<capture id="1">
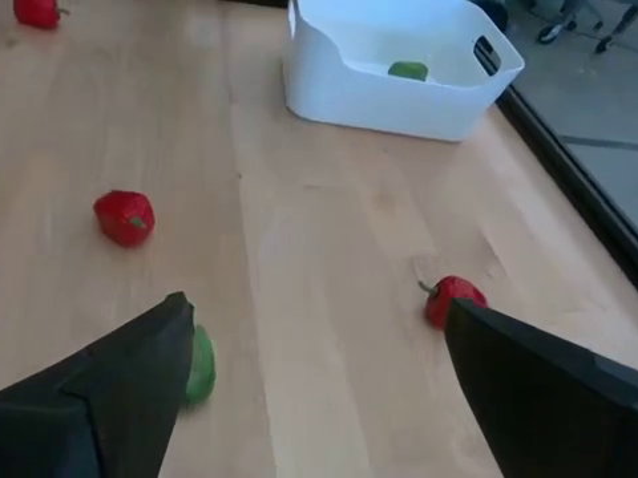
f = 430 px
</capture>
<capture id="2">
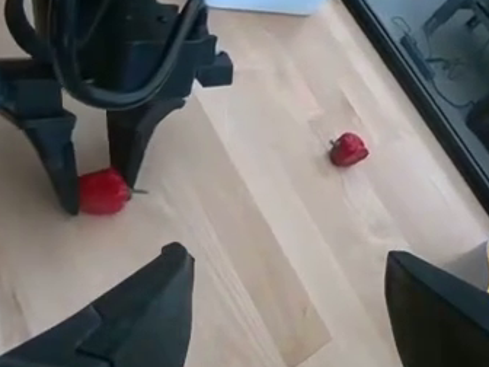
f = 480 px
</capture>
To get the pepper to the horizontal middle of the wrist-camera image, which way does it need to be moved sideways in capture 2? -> right
